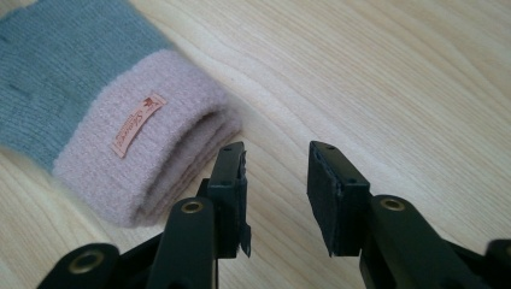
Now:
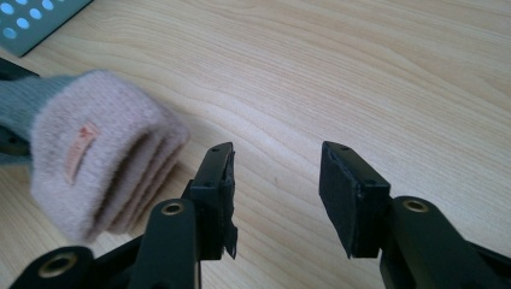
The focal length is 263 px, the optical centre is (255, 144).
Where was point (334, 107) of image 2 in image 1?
[379, 104]
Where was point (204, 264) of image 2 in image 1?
[220, 262]
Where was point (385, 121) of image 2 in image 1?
[431, 130]
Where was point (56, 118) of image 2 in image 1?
moved
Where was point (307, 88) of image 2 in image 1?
[353, 74]
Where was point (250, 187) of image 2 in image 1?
[275, 181]
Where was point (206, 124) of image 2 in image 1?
[230, 96]
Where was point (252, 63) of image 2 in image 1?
[291, 27]
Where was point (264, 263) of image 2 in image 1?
[283, 266]
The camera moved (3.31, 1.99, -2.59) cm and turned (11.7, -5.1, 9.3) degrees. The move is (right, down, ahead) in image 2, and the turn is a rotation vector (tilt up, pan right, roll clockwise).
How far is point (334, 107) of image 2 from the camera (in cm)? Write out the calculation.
Same point in image 1: (379, 104)
Lens distortion: small
Corrected for the turn = (379, 104) rotated by (-11.7, 5.1, -9.3) degrees = (402, 135)
Shift in x = 402 − 334 = 68 px
Pixels from centre = 402 − 255 = 147 px
Depth = (focal length × move right − pixels from centre × move ahead) / shift = (263 × 3.31 − 147 × (-2.59)) / 68 = (870.53 − (-380.73)) / 68 = 1251.26 / 68 = 18.4 cm
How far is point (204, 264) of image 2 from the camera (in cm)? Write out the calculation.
Same point in image 1: (220, 262)
Lens distortion: small
Corrected for the turn = (220, 262) rotated by (-11.7, 5.1, -9.3) degrees = (267, 336)
Shift in y = 336 − 264 = 72 px
Pixels from centre = 336 − 144 = 192 px
Depth = (focal length × move down − pixels from centre × move ahead) / shift = (263 × 1.99 − 192 × (-2.59)) / 72 = (523.37 − (-497.28)) / 72 = 1020.65 / 72 = 14.2 cm
